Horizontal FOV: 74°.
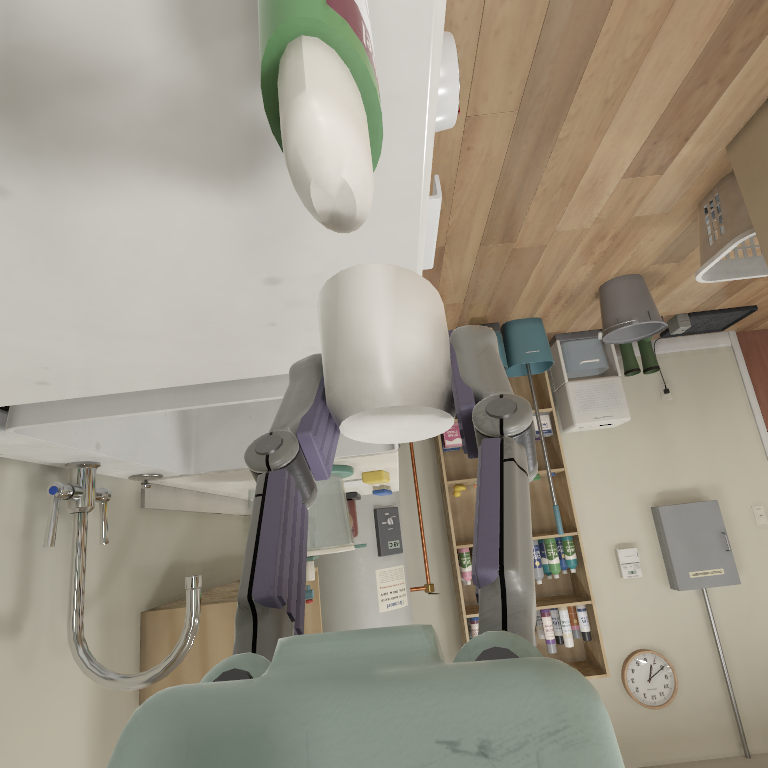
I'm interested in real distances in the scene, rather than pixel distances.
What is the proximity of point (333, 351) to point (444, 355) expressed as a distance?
0.087 feet

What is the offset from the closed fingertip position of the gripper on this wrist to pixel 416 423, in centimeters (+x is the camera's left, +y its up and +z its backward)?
(-0.6, -0.7, 0.3)

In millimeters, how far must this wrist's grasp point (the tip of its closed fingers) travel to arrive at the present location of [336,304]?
30

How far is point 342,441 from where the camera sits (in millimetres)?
1148

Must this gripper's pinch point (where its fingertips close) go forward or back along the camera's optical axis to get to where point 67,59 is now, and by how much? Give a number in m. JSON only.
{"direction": "forward", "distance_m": 0.053}

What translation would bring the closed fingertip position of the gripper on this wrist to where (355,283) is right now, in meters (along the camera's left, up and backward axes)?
(0.008, 0.025, 0.020)

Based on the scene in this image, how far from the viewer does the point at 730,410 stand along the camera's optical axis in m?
3.327

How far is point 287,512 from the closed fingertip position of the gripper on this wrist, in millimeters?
45

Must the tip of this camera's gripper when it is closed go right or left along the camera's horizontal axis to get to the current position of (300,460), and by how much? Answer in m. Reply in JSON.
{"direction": "left", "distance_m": 0.020}

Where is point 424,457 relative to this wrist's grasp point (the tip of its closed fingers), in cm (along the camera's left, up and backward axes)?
(-26.0, -47.4, -317.5)

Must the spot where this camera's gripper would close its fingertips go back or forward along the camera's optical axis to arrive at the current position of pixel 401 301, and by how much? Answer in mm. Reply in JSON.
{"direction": "back", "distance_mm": 20}

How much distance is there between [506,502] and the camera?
0.270ft

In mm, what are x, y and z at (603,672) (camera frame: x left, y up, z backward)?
(-1166, -1533, -2705)

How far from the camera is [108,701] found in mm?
960

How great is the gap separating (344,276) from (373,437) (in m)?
0.047

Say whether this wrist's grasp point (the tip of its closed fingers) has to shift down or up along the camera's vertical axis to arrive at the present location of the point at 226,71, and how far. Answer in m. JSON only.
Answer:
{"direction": "up", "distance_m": 0.123}

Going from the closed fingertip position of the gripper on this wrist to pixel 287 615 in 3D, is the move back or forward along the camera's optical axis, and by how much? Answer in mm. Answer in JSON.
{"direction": "back", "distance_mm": 47}

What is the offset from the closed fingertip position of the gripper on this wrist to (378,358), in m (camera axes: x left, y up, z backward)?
(0.003, 0.008, 0.025)

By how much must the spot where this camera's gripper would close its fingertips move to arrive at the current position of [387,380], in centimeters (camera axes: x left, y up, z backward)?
(0.2, 0.4, 2.6)

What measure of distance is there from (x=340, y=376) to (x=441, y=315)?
33 millimetres
